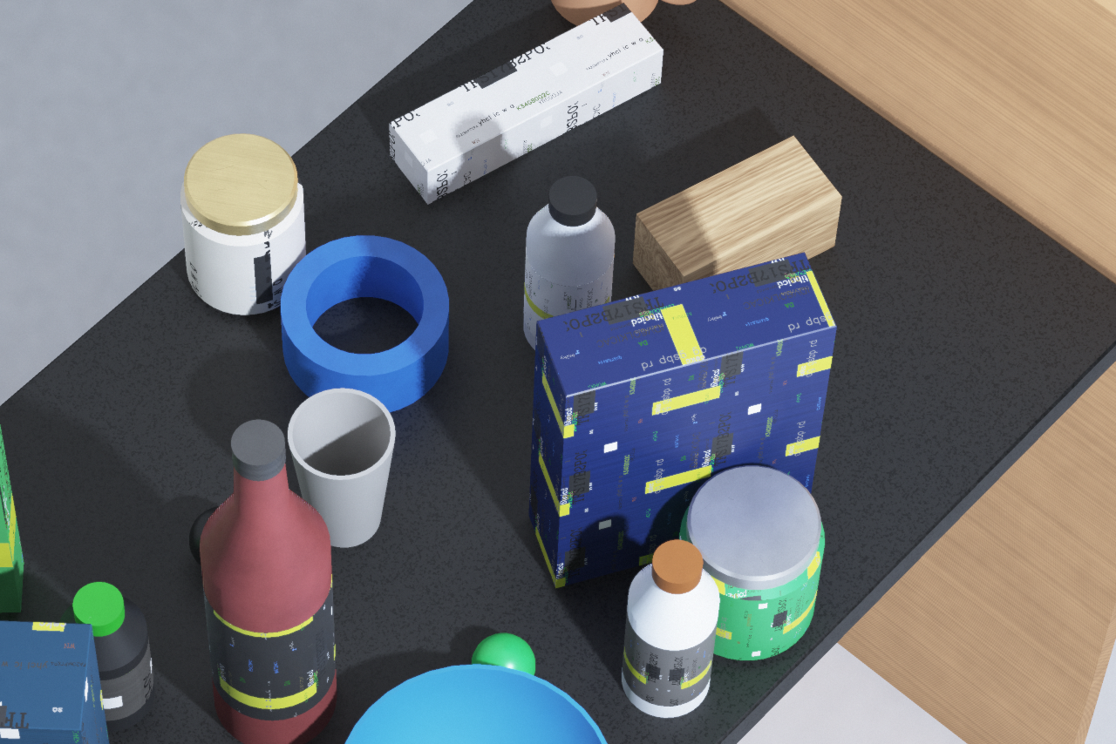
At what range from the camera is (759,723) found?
3.419 metres

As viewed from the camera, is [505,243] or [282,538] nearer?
[282,538]

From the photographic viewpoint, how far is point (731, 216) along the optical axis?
263.2 cm

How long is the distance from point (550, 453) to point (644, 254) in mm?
250

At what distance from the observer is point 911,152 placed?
2.734 m

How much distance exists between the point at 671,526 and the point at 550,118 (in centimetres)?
33.3

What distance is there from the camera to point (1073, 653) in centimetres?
317.9

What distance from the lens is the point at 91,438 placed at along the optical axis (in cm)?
259.5

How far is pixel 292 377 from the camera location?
2.622 metres

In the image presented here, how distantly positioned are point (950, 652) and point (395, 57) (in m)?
0.846

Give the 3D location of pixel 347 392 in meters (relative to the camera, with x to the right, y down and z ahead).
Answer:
(-0.131, 0.013, 2.501)

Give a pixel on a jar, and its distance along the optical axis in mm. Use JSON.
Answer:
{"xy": [758, 557], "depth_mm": 2443}

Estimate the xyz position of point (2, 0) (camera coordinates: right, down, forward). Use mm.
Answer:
(-525, -351, 3811)

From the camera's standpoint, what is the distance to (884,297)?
8.760ft

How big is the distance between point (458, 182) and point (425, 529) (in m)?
0.265

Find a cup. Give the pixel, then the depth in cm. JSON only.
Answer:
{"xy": [343, 460], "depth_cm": 255.6}

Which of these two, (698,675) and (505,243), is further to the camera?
(505,243)

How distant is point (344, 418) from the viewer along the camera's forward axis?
2522mm
